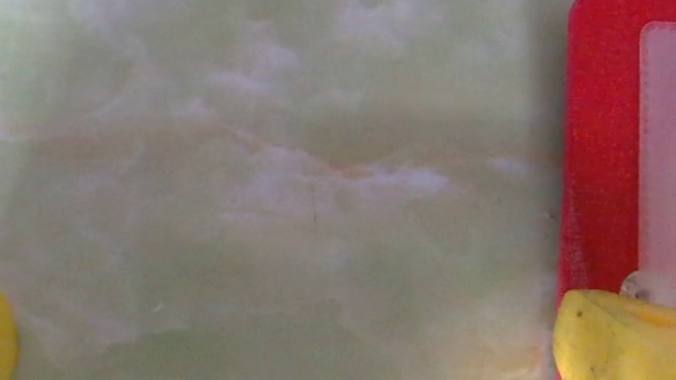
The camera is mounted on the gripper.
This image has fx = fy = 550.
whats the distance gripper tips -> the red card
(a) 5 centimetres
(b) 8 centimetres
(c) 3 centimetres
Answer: b
